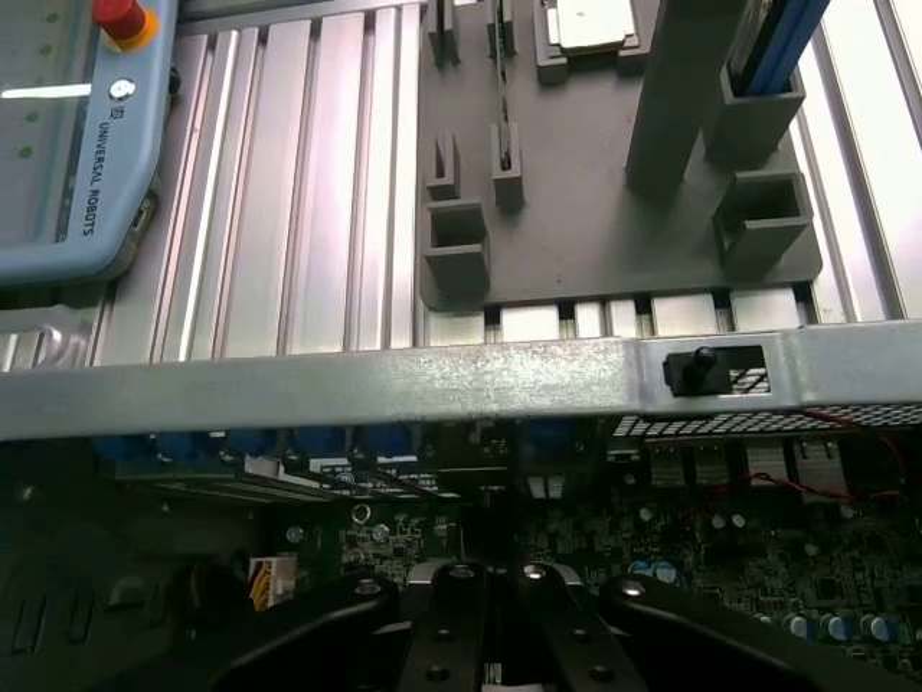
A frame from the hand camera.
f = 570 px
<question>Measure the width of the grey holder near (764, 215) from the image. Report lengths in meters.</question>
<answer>0.047 meters</answer>
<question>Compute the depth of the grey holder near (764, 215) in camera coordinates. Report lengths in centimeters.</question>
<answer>27.9 centimeters</answer>
